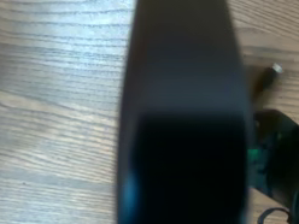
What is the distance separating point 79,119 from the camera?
370 mm

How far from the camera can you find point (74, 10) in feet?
1.14

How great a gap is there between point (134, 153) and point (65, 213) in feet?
1.19

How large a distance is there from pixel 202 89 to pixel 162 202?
15 millimetres

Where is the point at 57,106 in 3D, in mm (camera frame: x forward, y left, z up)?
(361, 85, 5)

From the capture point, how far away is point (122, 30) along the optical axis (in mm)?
365

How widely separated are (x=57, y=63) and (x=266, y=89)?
230 mm

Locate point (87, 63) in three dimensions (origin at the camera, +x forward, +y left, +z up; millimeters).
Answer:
(361, 57, 45)

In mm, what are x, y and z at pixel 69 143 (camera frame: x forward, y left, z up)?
(373, 76, -30)

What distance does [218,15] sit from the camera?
6.2 cm

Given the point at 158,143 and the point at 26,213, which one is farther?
the point at 26,213

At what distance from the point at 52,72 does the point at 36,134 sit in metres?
0.06

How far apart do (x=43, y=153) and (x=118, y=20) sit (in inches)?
5.61

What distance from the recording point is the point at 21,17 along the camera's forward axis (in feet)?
1.09

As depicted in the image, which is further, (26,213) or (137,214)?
(26,213)

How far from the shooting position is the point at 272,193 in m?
0.33

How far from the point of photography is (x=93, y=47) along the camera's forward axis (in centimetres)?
35.9

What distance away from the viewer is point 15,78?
0.34 meters

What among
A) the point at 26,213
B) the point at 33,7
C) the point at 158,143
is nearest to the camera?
the point at 158,143

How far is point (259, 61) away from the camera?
1.389 ft

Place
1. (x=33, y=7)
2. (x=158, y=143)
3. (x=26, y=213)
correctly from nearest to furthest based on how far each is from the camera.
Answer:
(x=158, y=143) < (x=33, y=7) < (x=26, y=213)

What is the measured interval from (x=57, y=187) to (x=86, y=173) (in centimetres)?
3.0
